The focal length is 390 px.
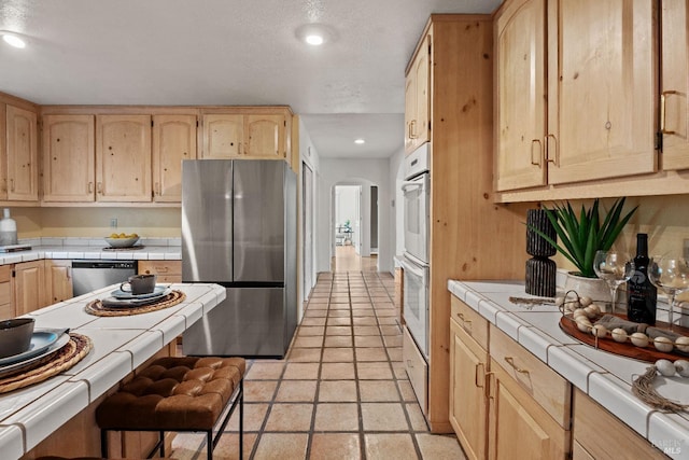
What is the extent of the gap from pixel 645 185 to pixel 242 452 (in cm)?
200

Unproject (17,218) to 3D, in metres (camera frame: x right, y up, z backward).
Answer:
(-3.29, 0.12, -3.88)

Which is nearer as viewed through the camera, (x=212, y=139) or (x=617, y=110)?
(x=617, y=110)

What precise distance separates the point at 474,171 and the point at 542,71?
62 cm

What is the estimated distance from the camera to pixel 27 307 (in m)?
3.28

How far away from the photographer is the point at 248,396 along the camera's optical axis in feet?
8.57

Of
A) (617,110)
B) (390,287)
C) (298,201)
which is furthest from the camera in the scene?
(390,287)

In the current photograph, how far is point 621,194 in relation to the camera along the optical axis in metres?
1.19

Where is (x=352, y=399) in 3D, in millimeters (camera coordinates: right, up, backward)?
(54, -1135, -2586)

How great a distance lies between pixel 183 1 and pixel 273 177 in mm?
1509

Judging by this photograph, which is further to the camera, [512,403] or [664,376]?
[512,403]

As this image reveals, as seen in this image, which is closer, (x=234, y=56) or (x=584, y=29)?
(x=584, y=29)

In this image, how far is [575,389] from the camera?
100cm

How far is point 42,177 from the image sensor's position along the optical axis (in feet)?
12.5

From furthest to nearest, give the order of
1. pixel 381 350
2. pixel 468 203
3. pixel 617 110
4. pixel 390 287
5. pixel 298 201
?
pixel 390 287 > pixel 298 201 > pixel 381 350 > pixel 468 203 > pixel 617 110

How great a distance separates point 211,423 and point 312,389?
1.53 meters

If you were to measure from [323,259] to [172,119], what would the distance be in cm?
473

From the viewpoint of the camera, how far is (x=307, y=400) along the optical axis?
2568 mm

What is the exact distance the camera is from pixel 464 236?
210cm

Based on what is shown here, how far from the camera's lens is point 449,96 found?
81.7 inches

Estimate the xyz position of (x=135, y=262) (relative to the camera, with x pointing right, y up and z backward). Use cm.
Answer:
(-187, -29, -345)

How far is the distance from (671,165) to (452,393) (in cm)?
148

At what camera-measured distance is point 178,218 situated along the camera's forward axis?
418 centimetres
